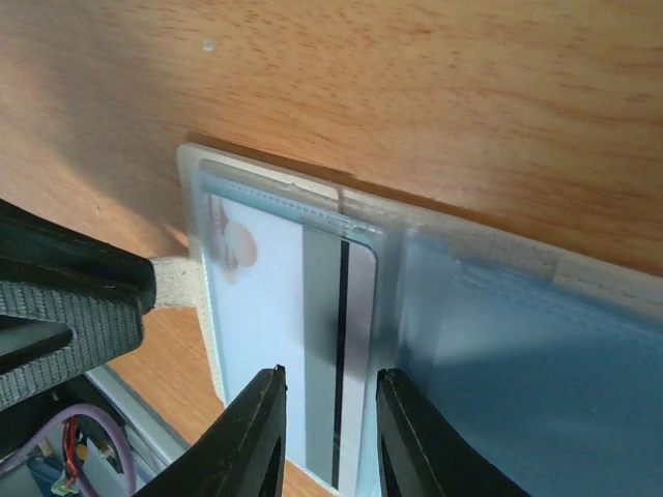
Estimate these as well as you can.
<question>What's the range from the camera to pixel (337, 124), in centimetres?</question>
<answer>8.4 centimetres.</answer>
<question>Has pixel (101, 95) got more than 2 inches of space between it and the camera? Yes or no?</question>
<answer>Yes.</answer>
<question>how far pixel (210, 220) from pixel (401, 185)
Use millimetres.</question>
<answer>57 millimetres.</answer>
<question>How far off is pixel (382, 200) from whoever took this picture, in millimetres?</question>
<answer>82 millimetres.</answer>
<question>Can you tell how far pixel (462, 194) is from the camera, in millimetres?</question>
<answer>73 millimetres.</answer>
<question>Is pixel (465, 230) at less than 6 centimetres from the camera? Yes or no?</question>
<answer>No.</answer>
